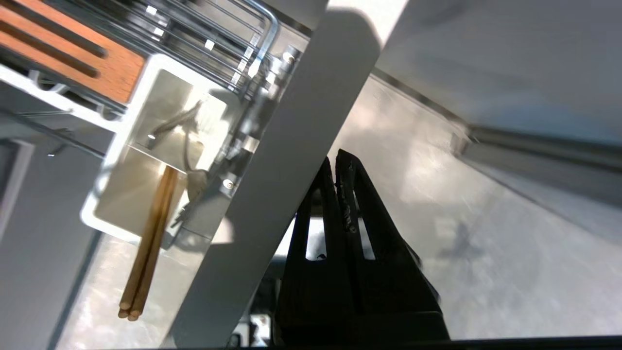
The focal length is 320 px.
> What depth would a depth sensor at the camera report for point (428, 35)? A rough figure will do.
Estimated at 44cm.
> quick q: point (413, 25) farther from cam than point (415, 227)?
Nope
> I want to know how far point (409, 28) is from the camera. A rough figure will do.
Roughly 44cm from the viewpoint.
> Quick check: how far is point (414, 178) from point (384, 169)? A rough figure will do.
10cm
